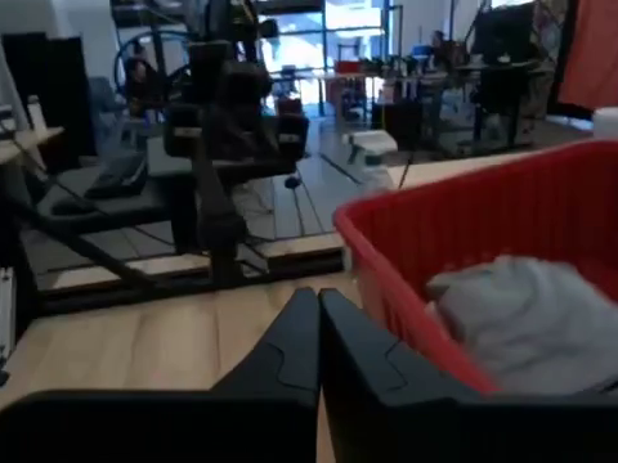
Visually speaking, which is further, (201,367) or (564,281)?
(201,367)

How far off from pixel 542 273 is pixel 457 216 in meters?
0.215

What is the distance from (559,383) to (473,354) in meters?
0.075

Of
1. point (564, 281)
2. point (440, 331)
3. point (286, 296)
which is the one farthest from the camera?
point (286, 296)

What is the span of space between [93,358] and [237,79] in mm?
471

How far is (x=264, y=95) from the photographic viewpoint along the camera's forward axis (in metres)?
0.553

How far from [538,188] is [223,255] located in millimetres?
543

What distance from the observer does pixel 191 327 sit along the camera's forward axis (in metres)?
0.692

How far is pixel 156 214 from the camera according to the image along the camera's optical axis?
1.084 m

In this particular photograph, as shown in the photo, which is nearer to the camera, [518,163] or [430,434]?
[430,434]

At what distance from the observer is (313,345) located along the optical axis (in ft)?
0.245

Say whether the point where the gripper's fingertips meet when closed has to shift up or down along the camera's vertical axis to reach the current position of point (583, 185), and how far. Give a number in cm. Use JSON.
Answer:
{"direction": "up", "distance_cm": 8.9}

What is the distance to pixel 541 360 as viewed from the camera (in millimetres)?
396

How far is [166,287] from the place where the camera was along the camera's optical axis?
775 millimetres

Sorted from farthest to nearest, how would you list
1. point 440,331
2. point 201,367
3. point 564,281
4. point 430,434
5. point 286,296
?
point 286,296 → point 201,367 → point 564,281 → point 440,331 → point 430,434

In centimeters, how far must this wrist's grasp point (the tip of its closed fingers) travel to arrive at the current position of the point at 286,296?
66.9

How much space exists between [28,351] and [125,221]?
19.03 inches

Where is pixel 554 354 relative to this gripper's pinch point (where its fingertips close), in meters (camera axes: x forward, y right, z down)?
(0.284, 0.219, 0.092)

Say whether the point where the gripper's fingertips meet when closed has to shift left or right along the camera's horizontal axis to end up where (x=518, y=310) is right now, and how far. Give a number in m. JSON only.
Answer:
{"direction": "right", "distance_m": 0.201}

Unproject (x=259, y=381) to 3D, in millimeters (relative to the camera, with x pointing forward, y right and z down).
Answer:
(61, -7, 22)

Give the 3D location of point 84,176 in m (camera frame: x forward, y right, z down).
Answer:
(1.341, -0.753, -0.183)

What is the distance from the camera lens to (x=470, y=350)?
1.420 feet

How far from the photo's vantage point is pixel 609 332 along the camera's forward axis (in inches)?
14.98

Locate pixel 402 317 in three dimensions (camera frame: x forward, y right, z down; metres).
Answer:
(0.384, 0.083, 0.077)

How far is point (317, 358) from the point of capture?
72mm

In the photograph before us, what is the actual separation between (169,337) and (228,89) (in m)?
0.406
